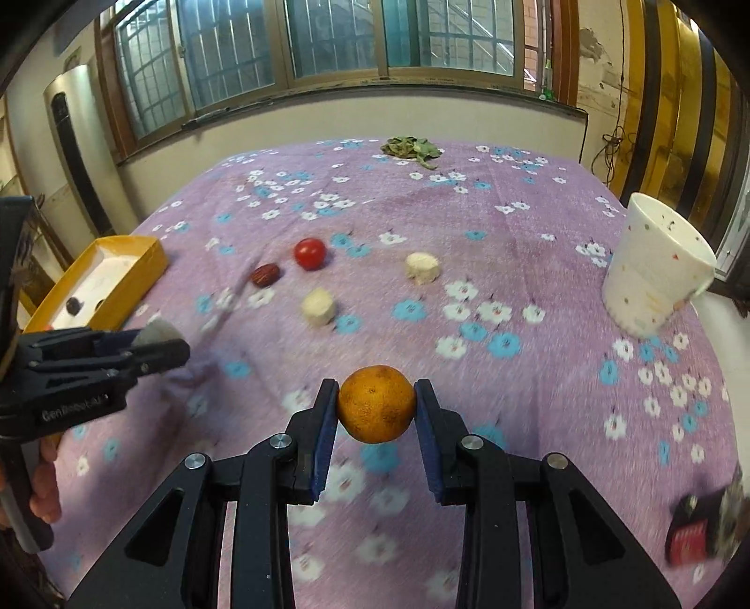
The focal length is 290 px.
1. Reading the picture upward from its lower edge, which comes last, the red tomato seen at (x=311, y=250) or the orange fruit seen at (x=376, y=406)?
the red tomato
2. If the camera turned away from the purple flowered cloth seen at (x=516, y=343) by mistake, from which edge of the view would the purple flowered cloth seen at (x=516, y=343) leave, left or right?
right
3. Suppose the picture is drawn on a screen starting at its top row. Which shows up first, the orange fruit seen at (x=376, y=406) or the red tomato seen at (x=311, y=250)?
the red tomato
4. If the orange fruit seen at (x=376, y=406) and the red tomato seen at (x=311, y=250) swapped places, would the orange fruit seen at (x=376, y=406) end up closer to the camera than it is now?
no
